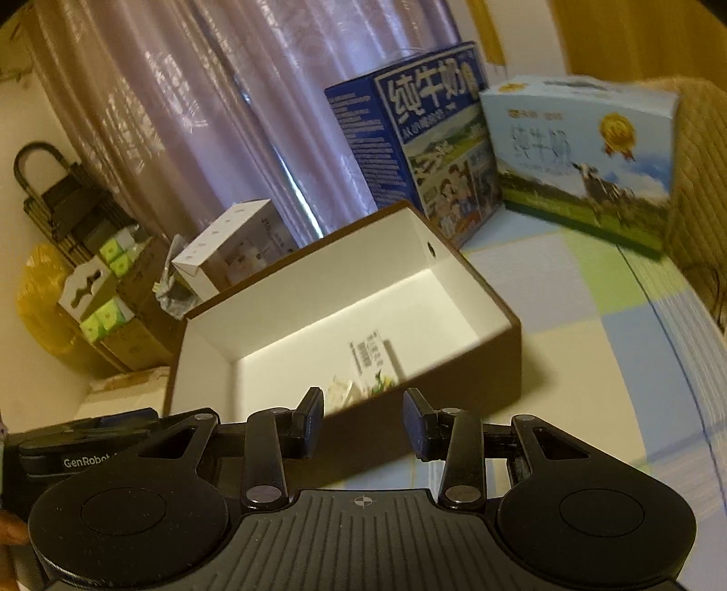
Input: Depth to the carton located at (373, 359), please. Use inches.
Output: Maybe 15 inches.
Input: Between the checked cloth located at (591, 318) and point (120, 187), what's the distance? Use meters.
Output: Around 2.04 meters, point to point.
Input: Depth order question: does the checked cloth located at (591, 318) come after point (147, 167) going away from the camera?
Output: No.
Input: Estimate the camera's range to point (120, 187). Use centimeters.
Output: Roughly 141 centimeters.
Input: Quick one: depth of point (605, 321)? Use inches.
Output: Estimated at 12 inches.
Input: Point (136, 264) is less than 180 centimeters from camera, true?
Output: Yes.
